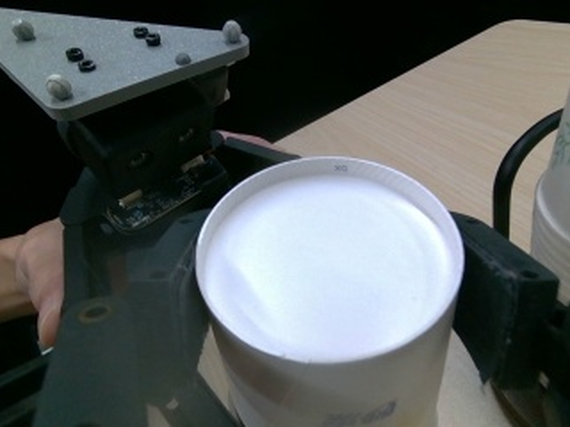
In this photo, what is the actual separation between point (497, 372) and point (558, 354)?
12 millimetres

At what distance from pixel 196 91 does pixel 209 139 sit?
2.3 cm

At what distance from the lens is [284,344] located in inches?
2.62

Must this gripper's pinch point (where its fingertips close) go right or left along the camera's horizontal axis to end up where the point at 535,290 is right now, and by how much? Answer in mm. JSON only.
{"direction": "right", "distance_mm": 34}

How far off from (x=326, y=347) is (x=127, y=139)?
3.72 inches

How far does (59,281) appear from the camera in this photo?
0.132 metres

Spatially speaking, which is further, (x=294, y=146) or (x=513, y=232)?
(x=294, y=146)

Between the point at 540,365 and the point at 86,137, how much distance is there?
0.131 m

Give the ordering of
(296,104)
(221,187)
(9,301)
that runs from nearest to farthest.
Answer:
(221,187) → (9,301) → (296,104)

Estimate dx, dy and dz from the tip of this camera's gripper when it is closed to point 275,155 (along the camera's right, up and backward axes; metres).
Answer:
(-0.014, 0.031, -0.055)

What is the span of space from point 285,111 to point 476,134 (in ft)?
1.738

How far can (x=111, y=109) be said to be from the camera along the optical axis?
0.408 feet

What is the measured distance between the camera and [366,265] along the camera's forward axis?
75 millimetres

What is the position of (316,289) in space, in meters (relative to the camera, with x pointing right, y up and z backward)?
(0.006, -0.014, -0.072)

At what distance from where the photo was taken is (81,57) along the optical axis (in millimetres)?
118

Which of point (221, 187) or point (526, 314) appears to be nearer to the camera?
point (526, 314)

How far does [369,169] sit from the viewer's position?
0.089 metres

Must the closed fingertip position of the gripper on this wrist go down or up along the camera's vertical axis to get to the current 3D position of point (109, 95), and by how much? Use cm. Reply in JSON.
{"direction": "up", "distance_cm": 4.0}

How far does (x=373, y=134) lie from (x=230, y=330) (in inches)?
15.61

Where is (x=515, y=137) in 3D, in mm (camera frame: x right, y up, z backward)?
(209, 69, -346)

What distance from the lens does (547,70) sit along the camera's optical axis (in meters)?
0.410

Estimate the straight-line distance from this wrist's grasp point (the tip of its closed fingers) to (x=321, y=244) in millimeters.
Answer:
35

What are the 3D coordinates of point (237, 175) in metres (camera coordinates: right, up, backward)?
(-0.020, 0.017, -0.168)

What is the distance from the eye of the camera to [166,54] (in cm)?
12.3

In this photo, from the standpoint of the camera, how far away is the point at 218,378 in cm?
26.0

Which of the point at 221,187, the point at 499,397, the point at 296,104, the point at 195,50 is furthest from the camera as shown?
the point at 296,104

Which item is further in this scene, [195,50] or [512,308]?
[195,50]
